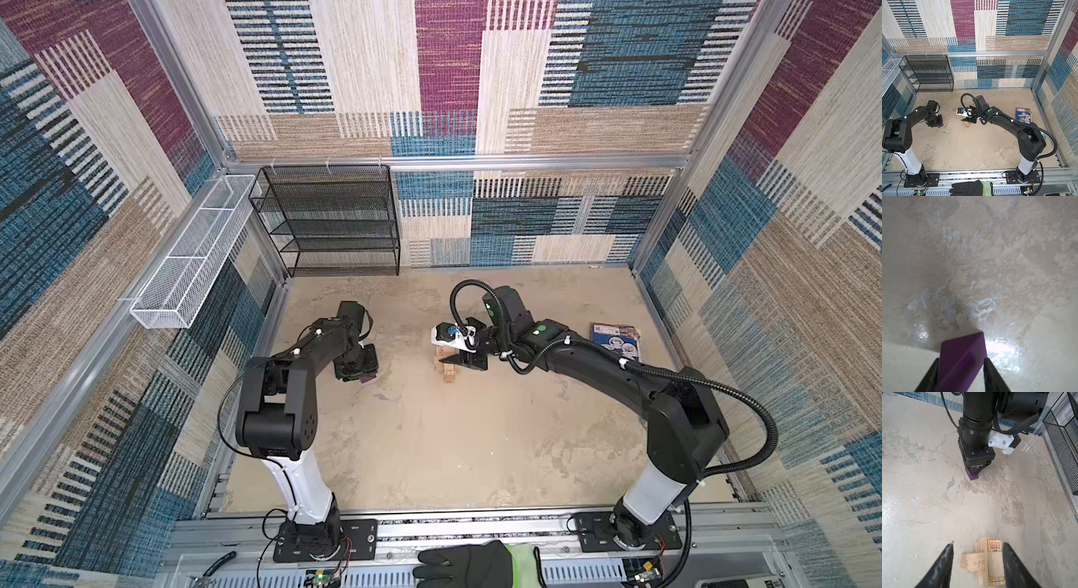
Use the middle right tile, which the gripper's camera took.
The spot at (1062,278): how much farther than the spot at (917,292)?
0.029 m

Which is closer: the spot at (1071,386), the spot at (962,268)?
The spot at (962,268)

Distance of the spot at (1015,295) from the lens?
0.109 m

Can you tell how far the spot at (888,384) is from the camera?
0.099 m

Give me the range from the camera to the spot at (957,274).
0.092 m

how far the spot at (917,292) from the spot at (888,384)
0.094 m

